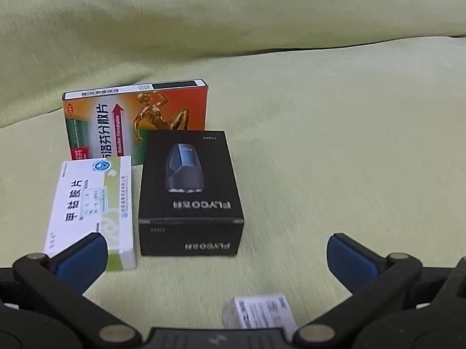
Question: will need to grip the black box located at (190,208), how wide is it
No need to be exact. Tell me briefly.
Answer: Approximately 8 centimetres.

Question: What's nearer the camera in this picture, the small printed box located at (109,121) or the black box located at (190,208)? Tell me briefly.
Answer: The black box is nearer.

Question: How far would I have to move to get from the small printed box located at (109,121) to the black box located at (190,208) in a straight line? No need to be exact. Tell me briefly.
Answer: Around 13 centimetres.

